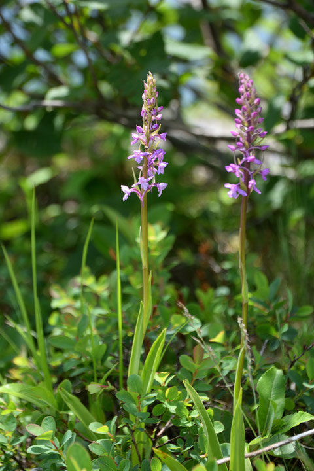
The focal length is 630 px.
farther from lens, the green flower stem @ [243, 292] or the grass blade @ [36, 303] = grass blade
